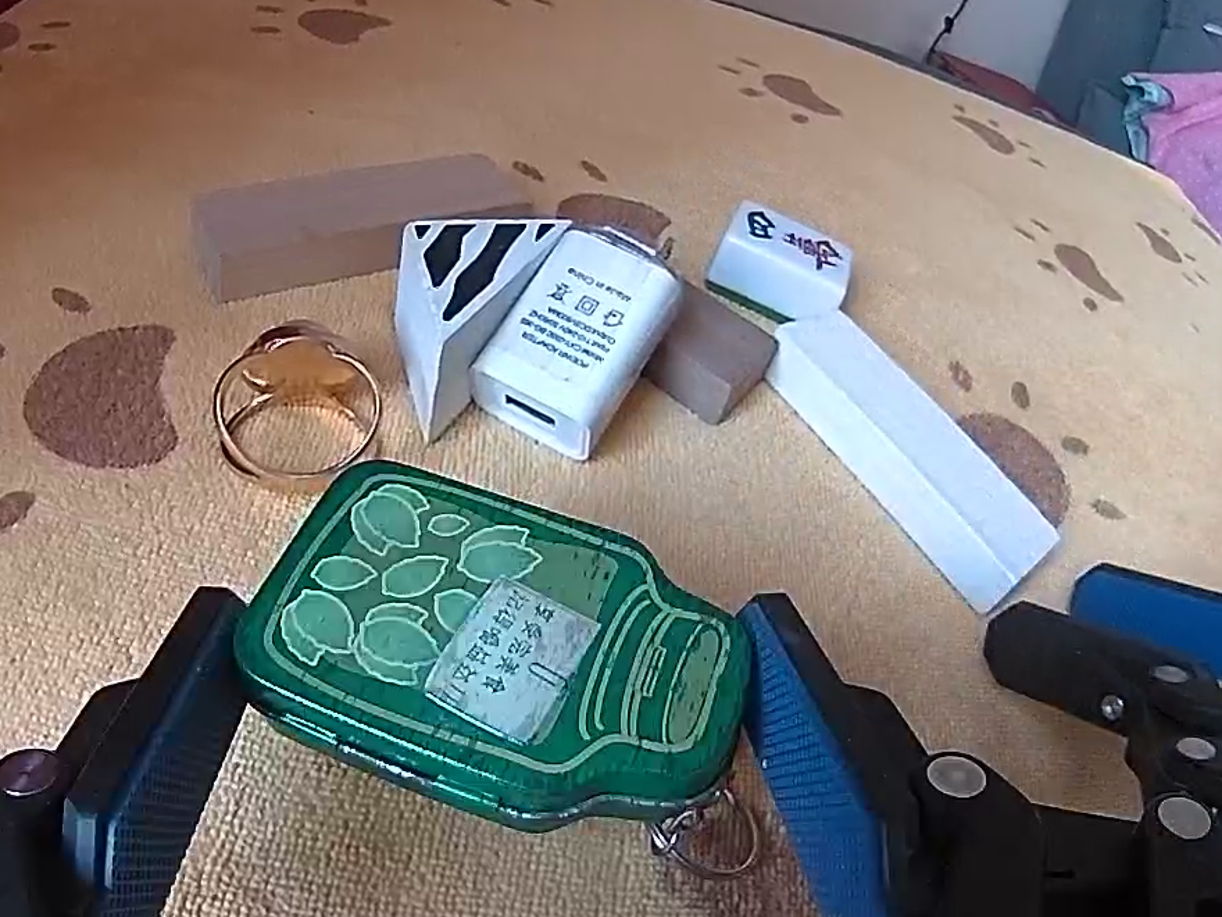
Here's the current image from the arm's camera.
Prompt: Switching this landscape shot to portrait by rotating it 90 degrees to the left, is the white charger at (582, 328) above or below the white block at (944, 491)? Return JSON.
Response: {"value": "below"}

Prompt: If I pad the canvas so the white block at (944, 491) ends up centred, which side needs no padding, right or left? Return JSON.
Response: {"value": "left"}

